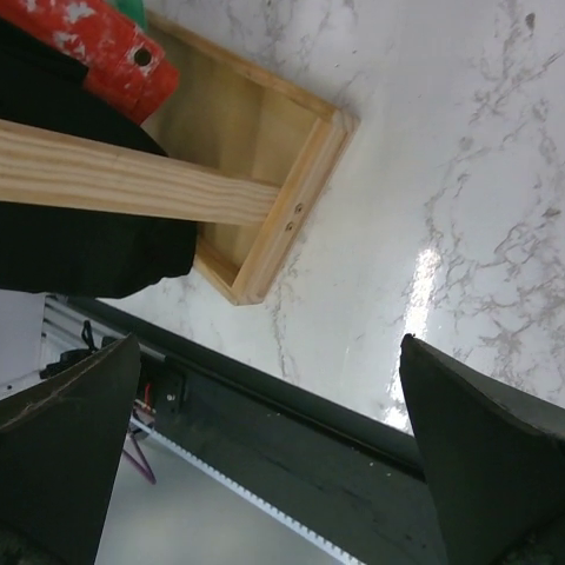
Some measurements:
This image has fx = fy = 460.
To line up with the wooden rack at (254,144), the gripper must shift left.
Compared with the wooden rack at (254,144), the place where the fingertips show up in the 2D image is lower.
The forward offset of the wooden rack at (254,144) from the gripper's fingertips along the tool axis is 408 millimeters.
